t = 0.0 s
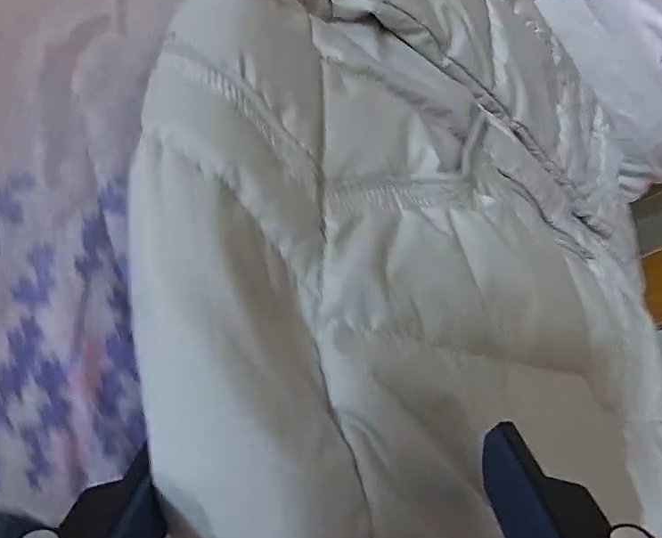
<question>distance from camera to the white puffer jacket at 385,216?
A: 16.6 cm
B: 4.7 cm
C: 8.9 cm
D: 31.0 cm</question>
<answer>A: 16.6 cm</answer>
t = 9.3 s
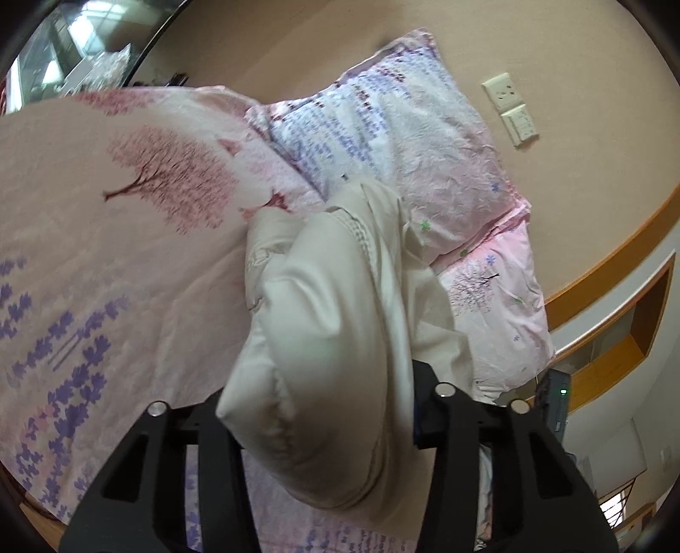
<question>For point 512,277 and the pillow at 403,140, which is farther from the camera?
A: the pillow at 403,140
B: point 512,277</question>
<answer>B: point 512,277</answer>
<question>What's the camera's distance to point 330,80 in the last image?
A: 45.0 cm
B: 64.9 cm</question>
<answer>A: 45.0 cm</answer>
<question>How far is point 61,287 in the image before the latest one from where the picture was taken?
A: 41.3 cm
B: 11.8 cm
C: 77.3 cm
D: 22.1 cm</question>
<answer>B: 11.8 cm</answer>
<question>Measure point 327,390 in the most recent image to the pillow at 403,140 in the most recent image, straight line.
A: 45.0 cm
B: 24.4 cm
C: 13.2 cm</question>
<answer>A: 45.0 cm</answer>
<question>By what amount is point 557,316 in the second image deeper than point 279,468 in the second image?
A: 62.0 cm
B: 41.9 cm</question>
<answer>A: 62.0 cm</answer>
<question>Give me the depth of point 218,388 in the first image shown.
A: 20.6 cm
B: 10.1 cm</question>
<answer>B: 10.1 cm</answer>
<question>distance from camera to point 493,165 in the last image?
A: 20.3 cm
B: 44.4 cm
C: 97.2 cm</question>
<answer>B: 44.4 cm</answer>
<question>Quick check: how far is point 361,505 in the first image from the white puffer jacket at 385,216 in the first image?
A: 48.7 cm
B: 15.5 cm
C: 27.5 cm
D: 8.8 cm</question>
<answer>D: 8.8 cm</answer>
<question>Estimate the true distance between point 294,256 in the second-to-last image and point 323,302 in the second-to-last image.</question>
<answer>1.4 cm</answer>
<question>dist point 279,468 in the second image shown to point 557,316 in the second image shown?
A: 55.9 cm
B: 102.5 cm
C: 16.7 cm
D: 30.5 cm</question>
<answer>B: 102.5 cm</answer>
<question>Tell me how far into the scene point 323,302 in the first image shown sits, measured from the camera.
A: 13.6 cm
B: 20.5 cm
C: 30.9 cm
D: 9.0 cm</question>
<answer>A: 13.6 cm</answer>
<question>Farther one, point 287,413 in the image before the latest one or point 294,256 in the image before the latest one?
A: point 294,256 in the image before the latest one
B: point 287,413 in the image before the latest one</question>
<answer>A: point 294,256 in the image before the latest one</answer>
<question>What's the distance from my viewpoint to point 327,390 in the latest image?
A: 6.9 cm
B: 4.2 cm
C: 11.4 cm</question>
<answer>A: 6.9 cm</answer>
